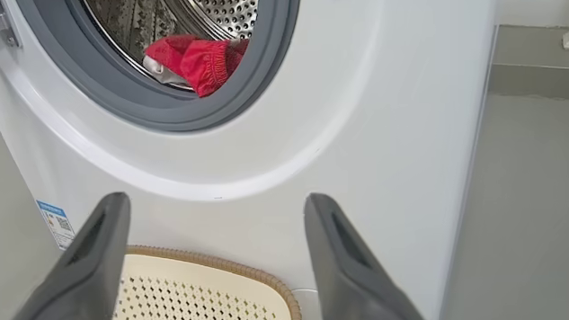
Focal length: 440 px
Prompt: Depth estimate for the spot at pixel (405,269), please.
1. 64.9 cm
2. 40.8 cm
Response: 2.

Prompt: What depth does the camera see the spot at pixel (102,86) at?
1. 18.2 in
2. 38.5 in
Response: 1.

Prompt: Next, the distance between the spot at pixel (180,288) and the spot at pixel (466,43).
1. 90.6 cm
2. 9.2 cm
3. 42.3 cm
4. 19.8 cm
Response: 3.

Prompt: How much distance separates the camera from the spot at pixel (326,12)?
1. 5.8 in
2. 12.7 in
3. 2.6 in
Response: 2.

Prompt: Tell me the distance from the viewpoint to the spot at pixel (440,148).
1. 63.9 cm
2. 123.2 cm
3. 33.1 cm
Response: 3.

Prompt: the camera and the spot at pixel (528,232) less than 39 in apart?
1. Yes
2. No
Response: 1.

